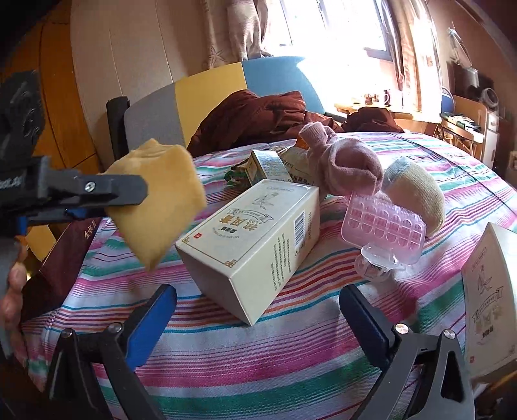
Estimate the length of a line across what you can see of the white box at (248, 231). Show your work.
True size ≈ 6.8 cm
Edge pixels: (220, 209), (296, 268)
Apparent size = sqrt((296 - 220)^2 + (268 - 209)^2) = 96 px
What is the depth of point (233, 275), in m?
0.088
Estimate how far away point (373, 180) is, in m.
0.122
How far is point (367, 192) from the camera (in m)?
0.128
